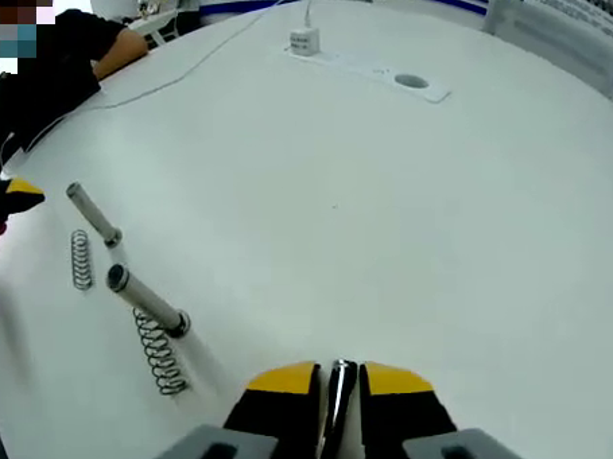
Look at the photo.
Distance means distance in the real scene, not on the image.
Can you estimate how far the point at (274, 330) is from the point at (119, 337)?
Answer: approximately 10.0 centimetres
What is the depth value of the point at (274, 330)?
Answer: approximately 13.6 centimetres
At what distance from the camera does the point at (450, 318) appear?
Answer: approximately 12.9 centimetres
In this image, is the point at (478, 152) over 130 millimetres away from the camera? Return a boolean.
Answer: true
